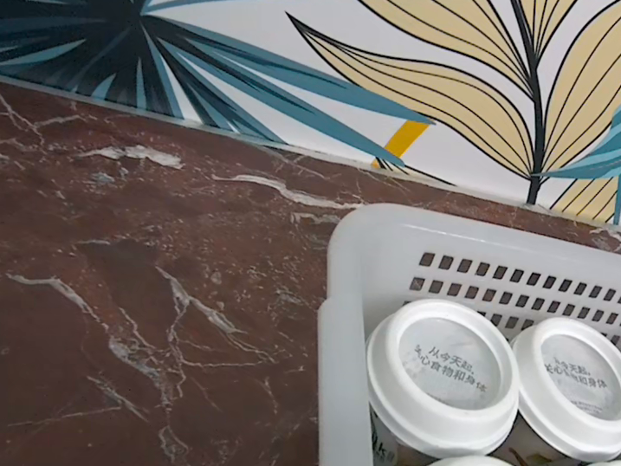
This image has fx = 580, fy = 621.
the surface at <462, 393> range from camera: 24 cm
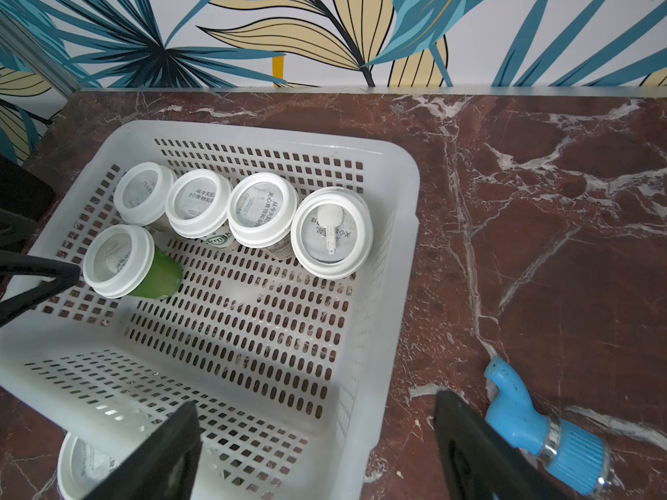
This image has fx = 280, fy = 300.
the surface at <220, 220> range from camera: 27 cm
